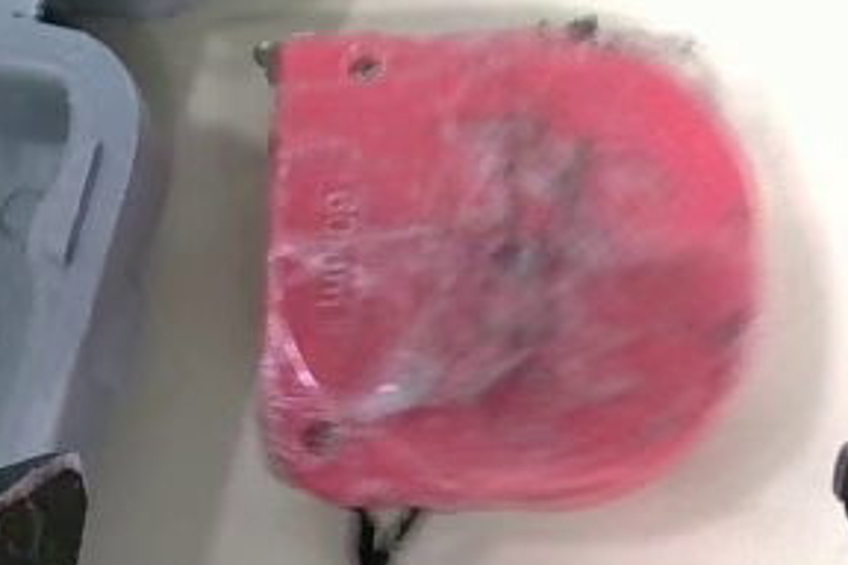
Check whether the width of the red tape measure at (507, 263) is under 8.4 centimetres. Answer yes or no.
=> Yes.
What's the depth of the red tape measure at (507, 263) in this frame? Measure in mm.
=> 146
